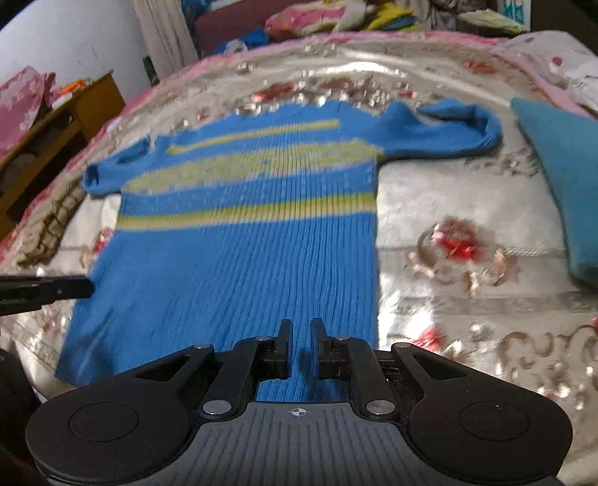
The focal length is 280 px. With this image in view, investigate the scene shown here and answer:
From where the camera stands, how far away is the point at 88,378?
195mm

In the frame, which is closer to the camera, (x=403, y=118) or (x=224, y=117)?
(x=403, y=118)

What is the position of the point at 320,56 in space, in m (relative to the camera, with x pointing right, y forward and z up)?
(0.056, 0.620, 0.551)

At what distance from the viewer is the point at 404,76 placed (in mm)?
470

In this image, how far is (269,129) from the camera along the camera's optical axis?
370 millimetres

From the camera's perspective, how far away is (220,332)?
0.202 metres

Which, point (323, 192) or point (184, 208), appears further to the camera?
point (184, 208)

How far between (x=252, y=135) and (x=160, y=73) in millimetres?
2305

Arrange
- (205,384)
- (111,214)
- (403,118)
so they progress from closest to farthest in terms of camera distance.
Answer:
1. (205,384)
2. (403,118)
3. (111,214)

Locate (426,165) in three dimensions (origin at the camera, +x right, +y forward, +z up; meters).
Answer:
(0.137, 0.267, 0.099)

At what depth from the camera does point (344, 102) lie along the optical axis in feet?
1.246

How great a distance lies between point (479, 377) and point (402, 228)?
0.614ft

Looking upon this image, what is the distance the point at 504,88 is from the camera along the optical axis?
415 millimetres

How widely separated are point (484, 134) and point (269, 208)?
270 mm

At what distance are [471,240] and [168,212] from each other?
0.324 meters

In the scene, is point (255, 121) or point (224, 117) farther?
point (224, 117)

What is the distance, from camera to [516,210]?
21.3cm

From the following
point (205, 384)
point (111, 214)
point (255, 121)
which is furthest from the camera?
point (255, 121)

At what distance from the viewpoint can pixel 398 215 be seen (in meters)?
0.240

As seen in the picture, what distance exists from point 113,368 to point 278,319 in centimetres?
16.4

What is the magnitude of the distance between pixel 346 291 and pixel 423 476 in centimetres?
16.7

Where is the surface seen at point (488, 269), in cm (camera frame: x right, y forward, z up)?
(15.4, 19.1, -0.9)

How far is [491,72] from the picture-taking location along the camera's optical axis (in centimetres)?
47.5
